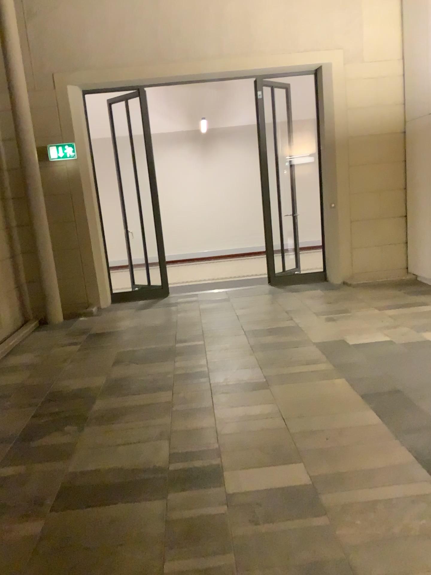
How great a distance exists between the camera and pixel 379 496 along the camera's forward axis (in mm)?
2311

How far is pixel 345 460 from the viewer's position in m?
2.64

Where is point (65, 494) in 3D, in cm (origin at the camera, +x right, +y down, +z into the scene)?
(-80, 114, 256)

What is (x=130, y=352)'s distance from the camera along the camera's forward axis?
477 centimetres

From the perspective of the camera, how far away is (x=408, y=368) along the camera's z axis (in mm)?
3799

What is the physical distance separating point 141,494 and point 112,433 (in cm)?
75

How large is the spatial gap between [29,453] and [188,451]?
3.37ft

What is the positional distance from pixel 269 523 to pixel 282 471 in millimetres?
424

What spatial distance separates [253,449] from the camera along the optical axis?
2.85m

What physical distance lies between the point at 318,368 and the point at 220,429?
4.05 ft

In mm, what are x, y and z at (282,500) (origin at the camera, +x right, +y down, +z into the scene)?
(336, 1079, 2344)

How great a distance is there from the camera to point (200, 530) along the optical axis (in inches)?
86.3

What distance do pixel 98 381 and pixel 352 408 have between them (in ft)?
6.93

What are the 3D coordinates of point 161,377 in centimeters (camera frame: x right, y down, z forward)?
(-45, 82, 409)

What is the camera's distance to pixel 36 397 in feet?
12.8

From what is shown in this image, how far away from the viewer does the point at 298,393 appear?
357 centimetres

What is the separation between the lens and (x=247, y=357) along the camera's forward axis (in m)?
4.41
